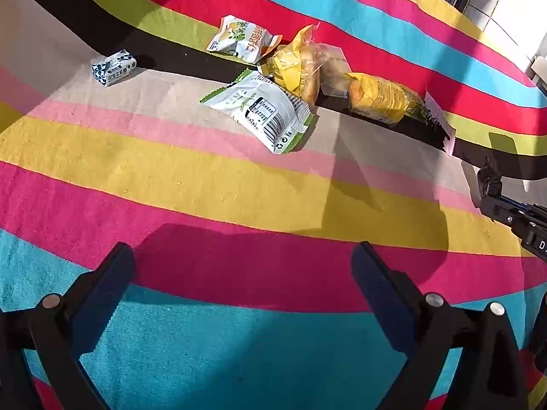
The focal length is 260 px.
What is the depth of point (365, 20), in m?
0.292
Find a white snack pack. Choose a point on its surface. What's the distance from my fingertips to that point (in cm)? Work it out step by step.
Where the fingertips would meet: pixel (243, 241), depth ≈ 13.1 cm
White snack pack: pixel (267, 110), depth ≈ 17.1 cm
Forward = object depth - fingertip depth = 17.1 - 13.1 = 4.0 cm
Right of the fingertips ≈ 1.6 cm
Down from the fingertips ≈ -7.6 cm
Distance = sqrt(forward^2 + right^2 + down^2) = sqrt(4.0^2 + 1.6^2 + (-7.6)^2) = 8.7 cm
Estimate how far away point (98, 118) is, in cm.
16.7
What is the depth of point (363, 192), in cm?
17.2
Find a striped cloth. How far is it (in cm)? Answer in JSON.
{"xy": [244, 333], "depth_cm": 10.3}
